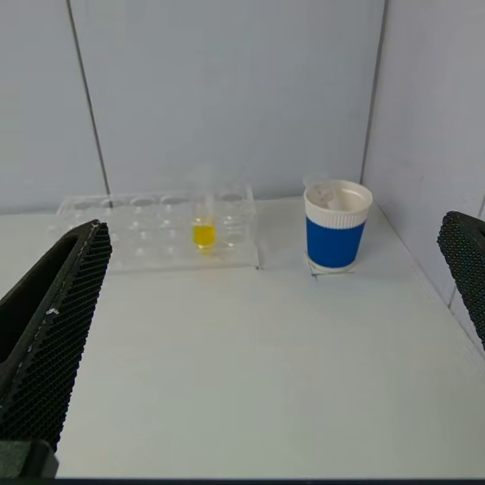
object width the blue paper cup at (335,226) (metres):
0.06
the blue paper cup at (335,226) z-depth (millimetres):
479
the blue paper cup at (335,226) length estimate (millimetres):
108
